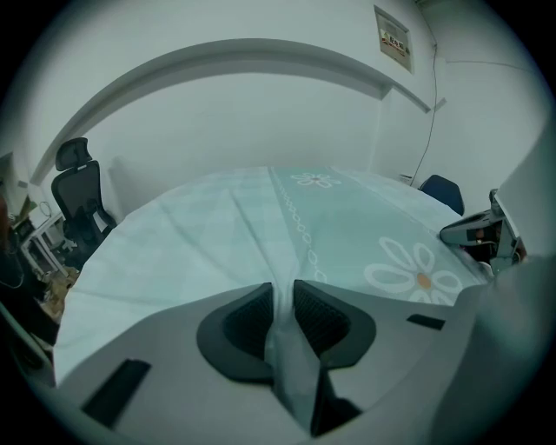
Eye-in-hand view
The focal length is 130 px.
Relative to the camera, is the tablecloth near <260, 227> nearer than the spot at pixel <349, 246>?
no
Depth reading at the spot at pixel <344, 205>?
24 cm
Please tell me the depth of the spot at pixel <278, 201> as seen from the camera.
25 cm
Is the spot at pixel <358, 274> further back in the scene than the spot at pixel <221, 216>?
no
In this photo, does the spot at pixel <335, 220> lie less than 50 cm from the point the shot was taken from?
yes
